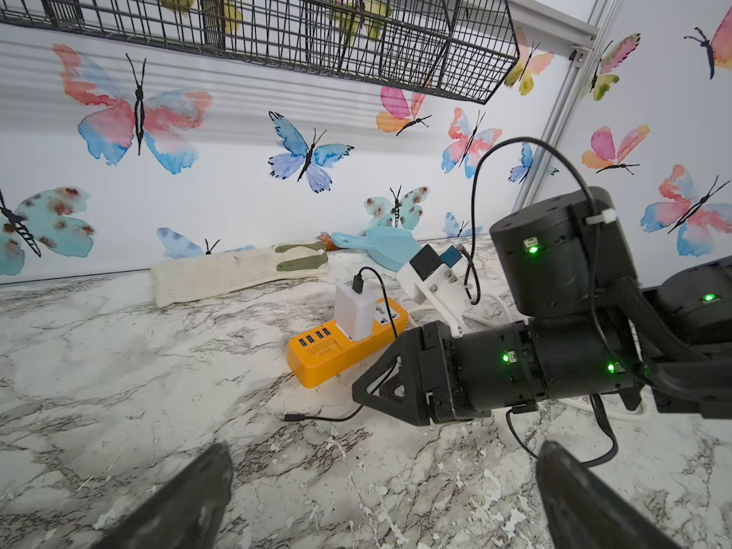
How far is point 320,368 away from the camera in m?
0.334

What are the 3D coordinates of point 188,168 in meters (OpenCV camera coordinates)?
(-0.250, -0.140, 0.451)

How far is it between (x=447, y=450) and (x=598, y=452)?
182 mm

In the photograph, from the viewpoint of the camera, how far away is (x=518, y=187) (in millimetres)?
757

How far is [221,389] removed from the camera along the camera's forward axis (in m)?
0.323

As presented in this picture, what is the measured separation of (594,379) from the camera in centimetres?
17.5

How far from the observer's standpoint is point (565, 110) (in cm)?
66.3

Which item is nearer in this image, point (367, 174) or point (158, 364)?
point (158, 364)

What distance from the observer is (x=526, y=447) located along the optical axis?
324 mm

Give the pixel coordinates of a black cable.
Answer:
[330,419]

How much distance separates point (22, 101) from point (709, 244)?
98.8cm

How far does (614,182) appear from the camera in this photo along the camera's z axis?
0.624 m

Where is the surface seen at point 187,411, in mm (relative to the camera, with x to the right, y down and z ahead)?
(-170, 122, 300)

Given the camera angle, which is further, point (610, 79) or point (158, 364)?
point (610, 79)

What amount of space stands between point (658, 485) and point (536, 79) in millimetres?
653

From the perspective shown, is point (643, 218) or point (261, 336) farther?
point (643, 218)

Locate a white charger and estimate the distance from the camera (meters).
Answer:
[353,314], 0.352 meters

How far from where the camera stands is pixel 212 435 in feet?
0.935

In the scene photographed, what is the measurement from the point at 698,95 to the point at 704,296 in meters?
0.593
